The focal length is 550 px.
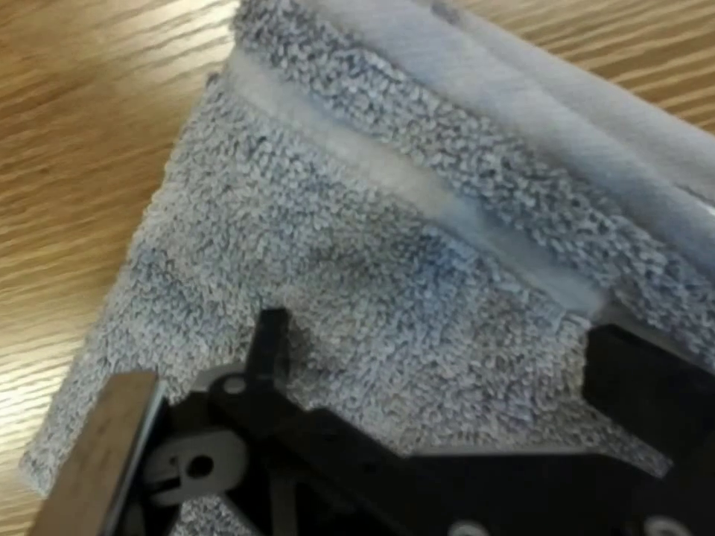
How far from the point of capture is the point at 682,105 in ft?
0.483

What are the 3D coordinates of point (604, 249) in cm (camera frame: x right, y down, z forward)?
(6.4, -0.5, 14.2)

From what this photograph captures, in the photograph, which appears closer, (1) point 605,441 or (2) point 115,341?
(1) point 605,441

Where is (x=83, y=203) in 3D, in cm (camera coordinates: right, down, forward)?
(-9.2, -2.2, 18.2)

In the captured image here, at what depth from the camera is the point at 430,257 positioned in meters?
0.152

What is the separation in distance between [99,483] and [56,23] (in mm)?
148

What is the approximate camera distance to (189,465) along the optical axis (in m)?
0.110

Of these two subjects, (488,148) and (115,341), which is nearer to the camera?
(488,148)

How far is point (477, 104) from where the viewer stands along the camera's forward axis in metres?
0.144

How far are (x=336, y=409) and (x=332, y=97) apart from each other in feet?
0.295

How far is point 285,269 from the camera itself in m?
0.160

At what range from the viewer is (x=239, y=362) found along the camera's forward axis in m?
0.164

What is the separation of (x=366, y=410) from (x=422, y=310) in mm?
35

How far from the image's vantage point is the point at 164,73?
0.548ft

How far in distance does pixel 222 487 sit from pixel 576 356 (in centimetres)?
9.7

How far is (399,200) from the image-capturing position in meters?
0.151

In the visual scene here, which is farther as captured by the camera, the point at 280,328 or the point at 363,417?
the point at 363,417

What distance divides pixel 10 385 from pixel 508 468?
19.4 centimetres

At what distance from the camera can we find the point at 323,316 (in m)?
0.160

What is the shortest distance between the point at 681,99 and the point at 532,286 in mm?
63

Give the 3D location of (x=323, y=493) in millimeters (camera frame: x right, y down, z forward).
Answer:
(-5, 35, 83)
